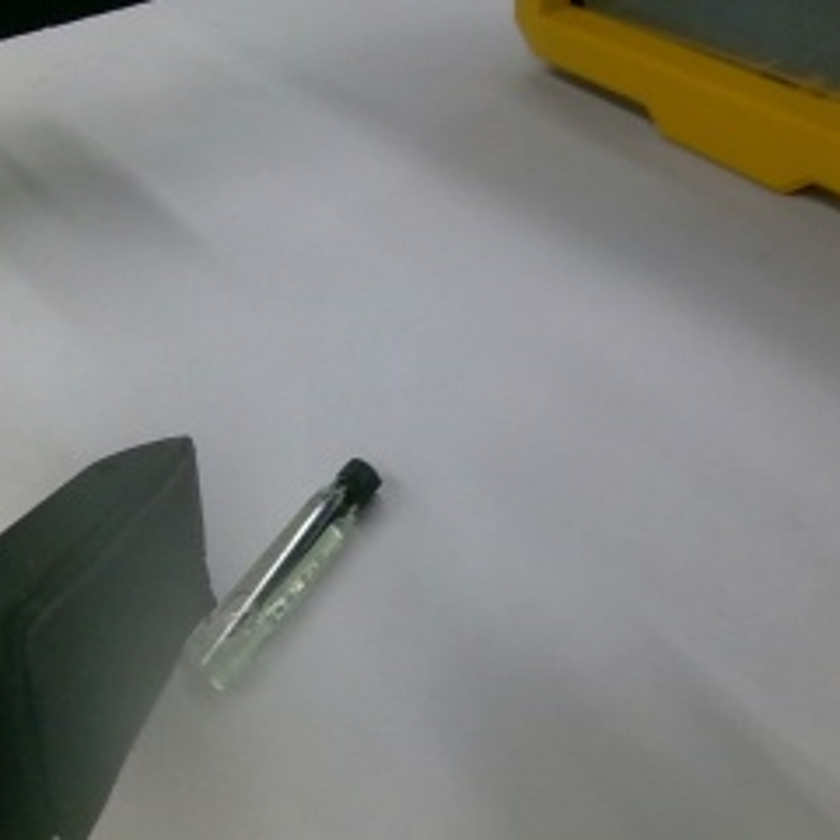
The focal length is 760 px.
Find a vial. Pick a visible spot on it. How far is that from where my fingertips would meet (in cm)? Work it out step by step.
Where the fingertips would meet: pixel (530, 478), depth ≈ 11.2 cm
Vial: pixel (288, 568), depth ≈ 15.0 cm
Forward = object depth - fingertip depth = 15.0 - 11.2 = 3.8 cm
Right of the fingertips ≈ -4.5 cm
Down from the fingertips ≈ 2.1 cm
Total distance = sqrt(forward^2 + right^2 + down^2) = sqrt(3.8^2 + (-4.5)^2 + 2.1^2) = 6.3 cm
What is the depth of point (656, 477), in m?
0.161
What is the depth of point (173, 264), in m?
0.222
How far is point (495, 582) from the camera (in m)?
0.146
